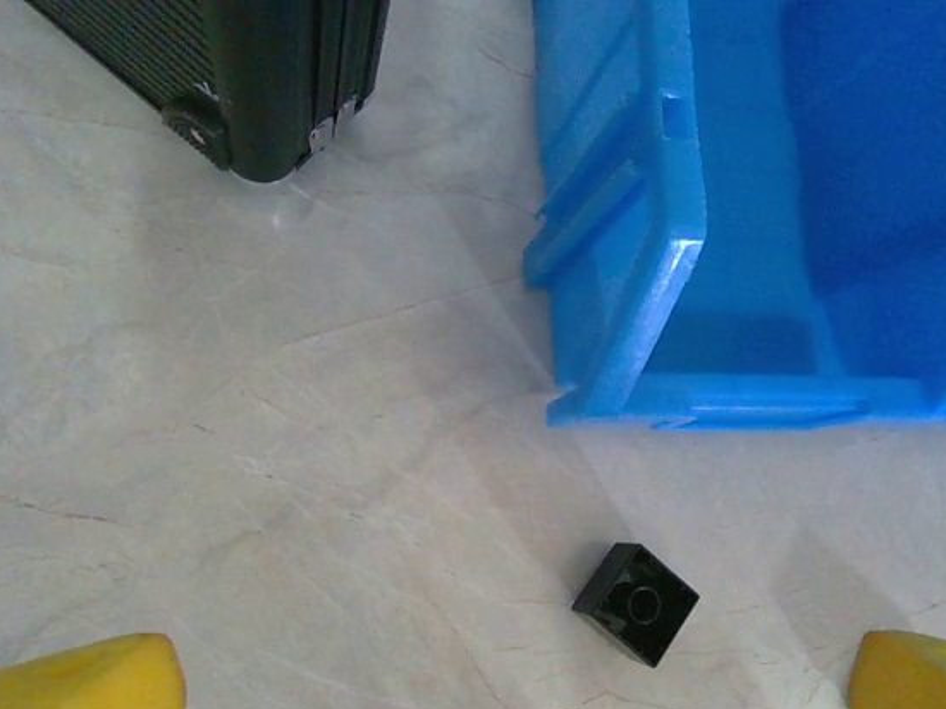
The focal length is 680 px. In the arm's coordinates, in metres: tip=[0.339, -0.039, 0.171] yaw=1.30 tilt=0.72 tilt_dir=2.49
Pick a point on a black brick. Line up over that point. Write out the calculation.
Black brick: pixel (638, 603)
Going straight down, the gripper lands at: (376, 603)
Error right in the image ≈ 0.091 m
Error up in the image ≈ -0.001 m
Image right, in the arm's axes = (cos(yaw), sin(yaw)) = (cos(1.30), sin(1.30)) = (0.267, 0.964)
Image up, in the arm's axes = (-sin(yaw), cos(yaw)) = (-0.964, 0.267)
Move = error right * image right + error up * image up = 0.091 * (0.267, 0.964) + (-0.001) * (-0.964, 0.267) = (0.025, 0.087) m
Target = tip + move = (0.339, -0.039) + (0.025, 0.087) = (0.364, 0.048) m
Length of the move = sqrt(0.025^2 + 0.087^2) = 0.091 m
Lined up before moving (within 0.02 m)? 0.091 >= 0.02, so no
